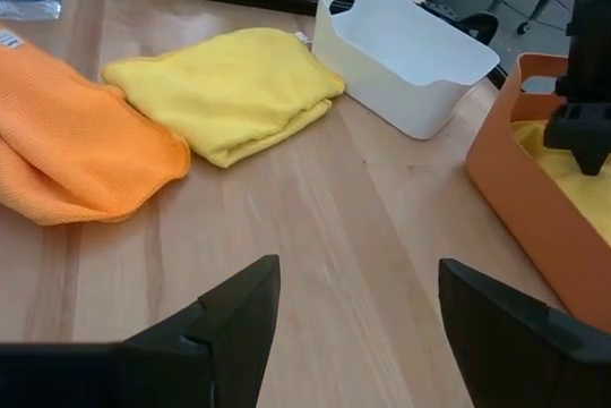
how far is the orange microfiber towel at x=69, y=158 in front of gripper along the direction its pointing
I need it in millimeters. A rough figure will do. Tell me briefly.
Approx. 144mm.
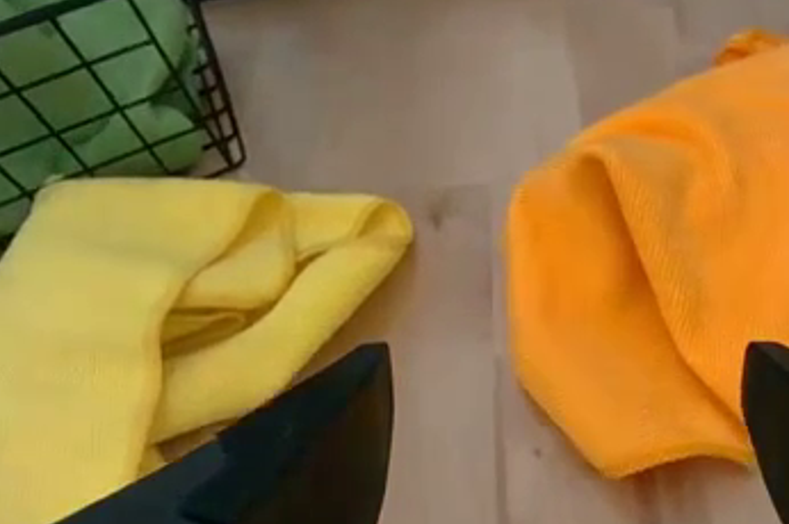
how far is the yellow microfiber towel at x=176, y=285 in front of gripper along the direction its pointing
I need it in millimeters. A rough figure will do. Tell me briefly.
Approx. 173mm.
